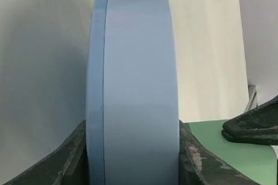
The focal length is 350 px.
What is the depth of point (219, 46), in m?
0.464
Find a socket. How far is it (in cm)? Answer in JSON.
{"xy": [132, 123], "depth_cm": 10.4}
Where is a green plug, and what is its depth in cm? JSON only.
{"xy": [242, 150], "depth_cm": 15.2}
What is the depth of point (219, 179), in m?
0.085
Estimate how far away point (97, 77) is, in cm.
10.5
